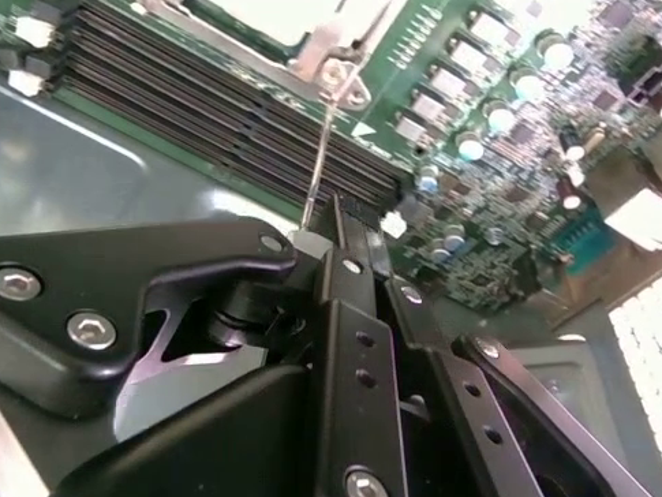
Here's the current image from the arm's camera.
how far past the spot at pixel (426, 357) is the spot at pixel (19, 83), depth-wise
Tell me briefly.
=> Around 3.3 inches deeper.
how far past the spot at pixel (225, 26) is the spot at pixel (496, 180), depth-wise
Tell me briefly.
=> Around 1.4 inches deeper.
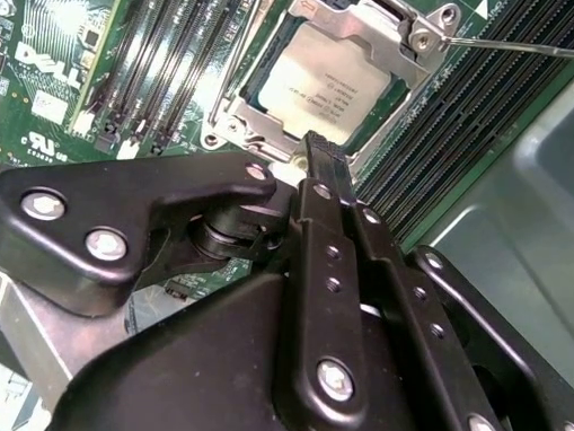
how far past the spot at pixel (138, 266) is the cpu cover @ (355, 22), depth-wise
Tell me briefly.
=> Around 3.3 inches deeper.
